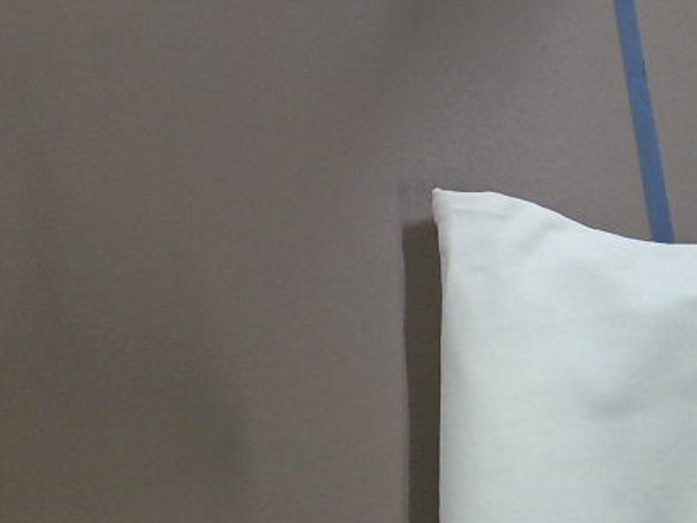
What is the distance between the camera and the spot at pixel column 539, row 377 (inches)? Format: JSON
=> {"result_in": 11.2}
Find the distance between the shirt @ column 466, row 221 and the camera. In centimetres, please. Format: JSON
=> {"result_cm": 27.8}
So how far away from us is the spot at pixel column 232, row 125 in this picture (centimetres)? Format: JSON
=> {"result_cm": 29.1}
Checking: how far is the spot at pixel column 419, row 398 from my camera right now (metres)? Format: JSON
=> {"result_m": 0.274}
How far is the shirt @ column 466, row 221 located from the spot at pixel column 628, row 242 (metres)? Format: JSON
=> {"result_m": 0.073}
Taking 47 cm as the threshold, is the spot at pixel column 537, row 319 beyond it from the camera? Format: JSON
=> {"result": false}
